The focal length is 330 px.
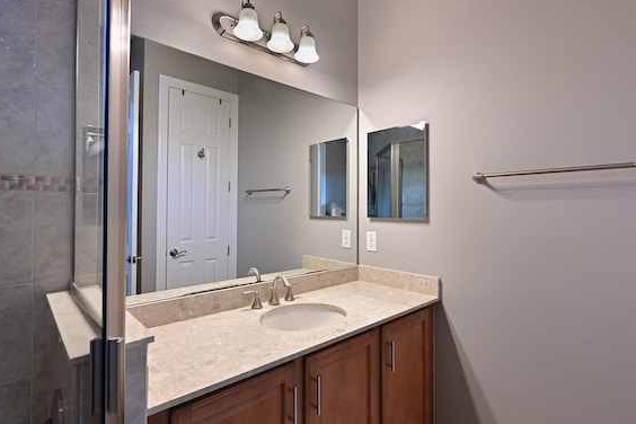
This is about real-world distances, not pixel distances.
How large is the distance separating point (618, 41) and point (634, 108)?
261mm

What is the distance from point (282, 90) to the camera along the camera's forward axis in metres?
1.79

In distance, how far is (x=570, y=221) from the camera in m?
1.27

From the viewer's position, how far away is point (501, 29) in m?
1.50

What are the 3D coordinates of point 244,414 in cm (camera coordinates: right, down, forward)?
(-21, 59, 94)

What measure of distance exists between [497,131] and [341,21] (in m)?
1.19

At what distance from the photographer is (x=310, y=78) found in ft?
6.25

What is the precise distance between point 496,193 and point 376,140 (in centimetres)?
77

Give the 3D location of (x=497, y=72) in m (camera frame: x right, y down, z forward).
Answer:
(0.82, -0.63, 1.49)

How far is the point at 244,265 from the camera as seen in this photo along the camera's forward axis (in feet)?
5.34

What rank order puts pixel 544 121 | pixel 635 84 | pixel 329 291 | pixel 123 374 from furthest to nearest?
pixel 329 291
pixel 544 121
pixel 635 84
pixel 123 374

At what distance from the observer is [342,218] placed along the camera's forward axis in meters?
2.06

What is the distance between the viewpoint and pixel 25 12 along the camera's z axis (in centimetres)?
123

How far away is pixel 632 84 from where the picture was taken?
1149 millimetres

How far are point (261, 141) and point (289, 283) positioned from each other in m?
0.74

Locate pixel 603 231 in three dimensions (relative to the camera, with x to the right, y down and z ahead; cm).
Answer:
(107, 7, 119)

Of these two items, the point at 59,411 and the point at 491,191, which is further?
the point at 491,191

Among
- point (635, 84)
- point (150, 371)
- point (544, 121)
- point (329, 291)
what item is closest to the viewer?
point (150, 371)

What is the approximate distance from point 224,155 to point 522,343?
5.18ft

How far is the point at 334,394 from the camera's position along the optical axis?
118cm

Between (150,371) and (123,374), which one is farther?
(150,371)

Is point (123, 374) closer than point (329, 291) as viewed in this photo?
Yes

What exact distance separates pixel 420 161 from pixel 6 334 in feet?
6.16
